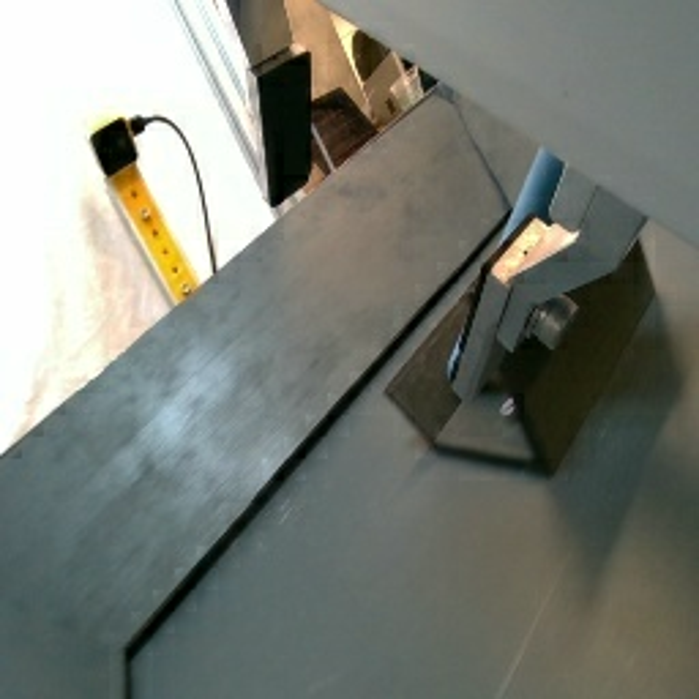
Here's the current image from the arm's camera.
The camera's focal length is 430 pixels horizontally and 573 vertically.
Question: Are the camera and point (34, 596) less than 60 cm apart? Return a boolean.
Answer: True

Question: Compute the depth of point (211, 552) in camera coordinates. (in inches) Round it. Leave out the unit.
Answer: 13

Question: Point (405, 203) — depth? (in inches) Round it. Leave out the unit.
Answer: 21

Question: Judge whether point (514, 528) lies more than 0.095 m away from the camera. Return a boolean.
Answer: True

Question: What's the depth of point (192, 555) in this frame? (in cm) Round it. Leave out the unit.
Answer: 34

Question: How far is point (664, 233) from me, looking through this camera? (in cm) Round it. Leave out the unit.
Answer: 28

